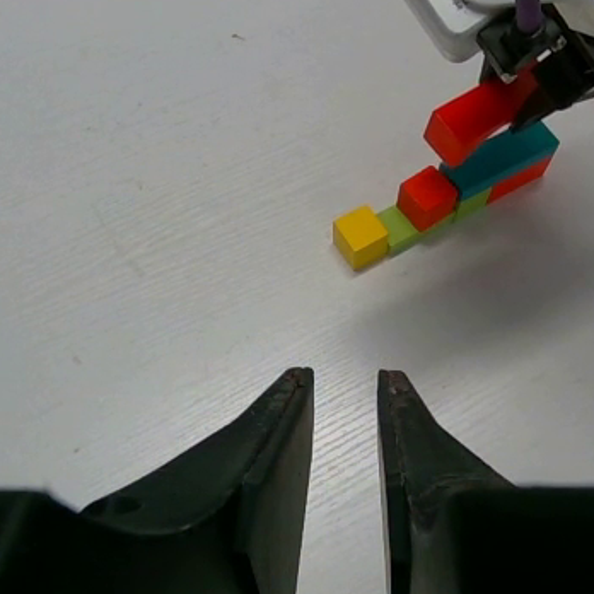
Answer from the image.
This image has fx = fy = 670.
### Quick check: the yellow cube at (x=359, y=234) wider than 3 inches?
no

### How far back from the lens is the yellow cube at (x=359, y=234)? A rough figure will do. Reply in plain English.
The z-distance from the camera to the yellow cube at (x=359, y=234) is 40 centimeters.

